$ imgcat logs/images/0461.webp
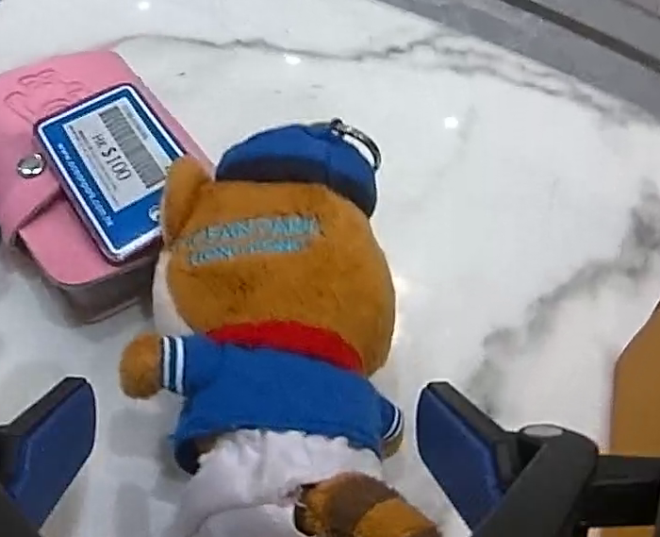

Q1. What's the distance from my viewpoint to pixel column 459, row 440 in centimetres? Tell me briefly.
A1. About 10.8 cm from the camera.

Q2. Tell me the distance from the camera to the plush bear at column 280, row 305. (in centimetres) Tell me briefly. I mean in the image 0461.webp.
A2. That's 16.2 cm.

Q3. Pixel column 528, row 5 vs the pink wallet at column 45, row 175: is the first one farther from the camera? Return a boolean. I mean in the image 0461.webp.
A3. true

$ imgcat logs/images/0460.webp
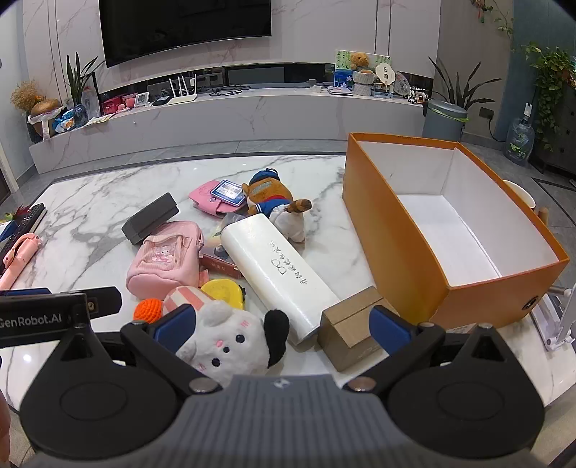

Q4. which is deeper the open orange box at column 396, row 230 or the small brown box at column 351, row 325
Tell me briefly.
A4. Farther: the open orange box

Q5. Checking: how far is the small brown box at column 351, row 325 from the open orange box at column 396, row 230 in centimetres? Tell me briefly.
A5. ~10.3 cm

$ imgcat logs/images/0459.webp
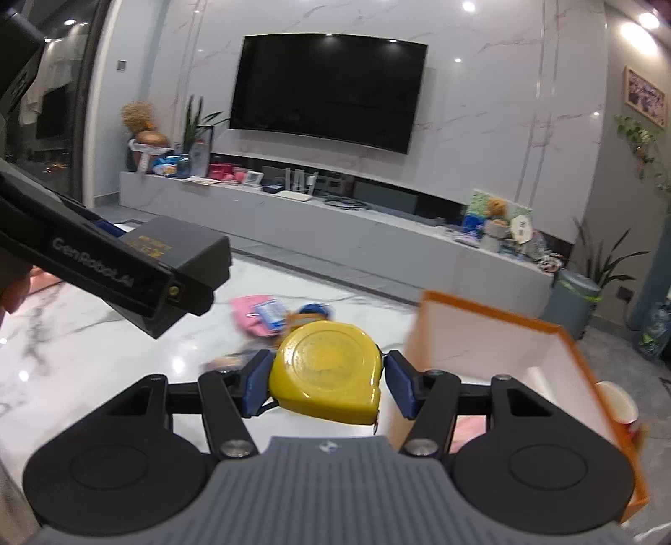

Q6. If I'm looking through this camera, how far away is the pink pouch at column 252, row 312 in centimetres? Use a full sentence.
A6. The pink pouch at column 252, row 312 sits about 43.0 cm away.

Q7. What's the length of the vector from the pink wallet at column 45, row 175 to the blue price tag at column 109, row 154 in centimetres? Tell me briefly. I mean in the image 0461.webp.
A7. ~2.1 cm

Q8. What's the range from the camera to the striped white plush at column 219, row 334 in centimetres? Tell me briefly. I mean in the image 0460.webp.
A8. About 19.1 cm.

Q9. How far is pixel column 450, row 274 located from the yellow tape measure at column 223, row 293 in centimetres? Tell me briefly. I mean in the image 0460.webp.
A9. The distance is about 29.1 cm.

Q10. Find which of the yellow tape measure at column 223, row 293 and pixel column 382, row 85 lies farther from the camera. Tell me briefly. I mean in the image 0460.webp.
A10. The more distant is pixel column 382, row 85.

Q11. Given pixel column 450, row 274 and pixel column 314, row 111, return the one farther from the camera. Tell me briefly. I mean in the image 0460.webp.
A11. Pixel column 314, row 111, it's more distant.

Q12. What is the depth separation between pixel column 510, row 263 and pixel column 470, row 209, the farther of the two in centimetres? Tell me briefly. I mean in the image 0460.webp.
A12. Approximately 9.2 cm.

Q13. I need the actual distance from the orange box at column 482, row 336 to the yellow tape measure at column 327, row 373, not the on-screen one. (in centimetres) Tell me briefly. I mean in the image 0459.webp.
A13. They're about 33.0 cm apart.

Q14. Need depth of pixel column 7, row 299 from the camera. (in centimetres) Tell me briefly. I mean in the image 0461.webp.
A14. 20.0 cm from the camera.

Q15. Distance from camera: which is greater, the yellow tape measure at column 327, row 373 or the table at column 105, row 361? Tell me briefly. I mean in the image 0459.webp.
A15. The more distant is the table.

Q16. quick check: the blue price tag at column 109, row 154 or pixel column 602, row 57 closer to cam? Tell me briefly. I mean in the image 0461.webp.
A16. The blue price tag at column 109, row 154 sits closer.

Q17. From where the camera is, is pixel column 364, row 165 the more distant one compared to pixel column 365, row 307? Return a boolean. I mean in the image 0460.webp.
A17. true

